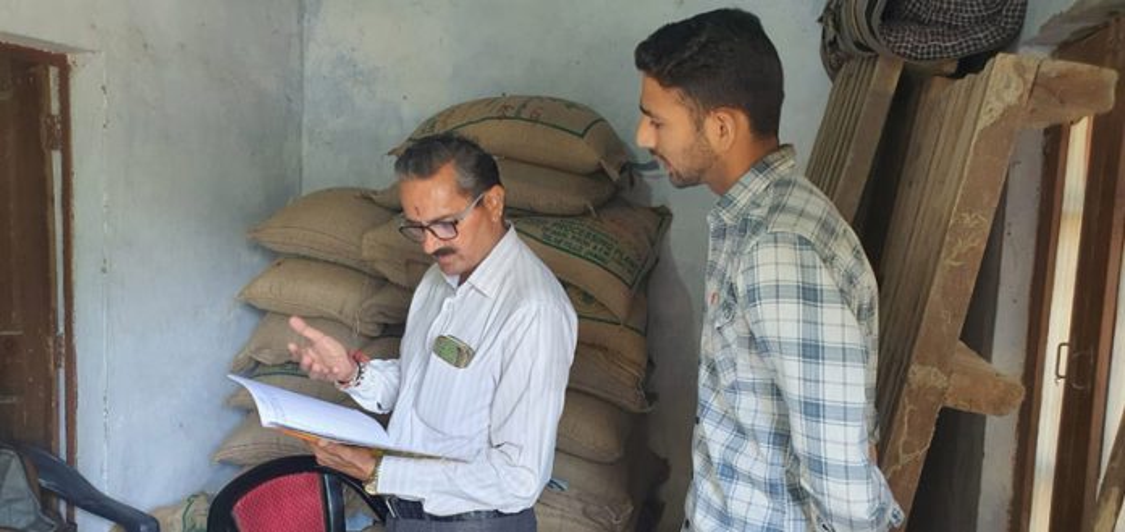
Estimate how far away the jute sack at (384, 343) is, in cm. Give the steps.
Opposite edges: (358, 350), (399, 350)
Actual size: about 11.5 cm
Size in pixels = 399 - 358 = 41 px
Focal length: about 740 px
Depth = focal length * actual size / size in pixels = 740 * 11.5 / 41 = 207.6 cm
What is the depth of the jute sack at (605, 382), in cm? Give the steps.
Opposite edges: (570, 370), (651, 400)
Actual size: about 23.1 cm
Size in pixels = sqrt((651 - 570)^2 + (400 - 370)^2) = 86 px
Depth = focal length * actual size / size in pixels = 740 * 23.1 / 86 = 198.8 cm
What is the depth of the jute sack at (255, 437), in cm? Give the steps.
Opposite edges: (212, 459), (303, 440)
Actual size: about 26.0 cm
Size in pixels = sqrt((303 - 212)^2 + (459 - 440)^2) = 93 px
Depth = focal length * actual size / size in pixels = 740 * 26.0 / 93 = 206.9 cm
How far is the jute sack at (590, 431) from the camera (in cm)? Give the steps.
Opposite edges: (560, 419), (628, 439)
Actual size: about 18.6 cm
Size in pixels = sqrt((628 - 560)^2 + (439 - 419)^2) = 71 px
Depth = focal length * actual size / size in pixels = 740 * 18.6 / 71 = 193.9 cm
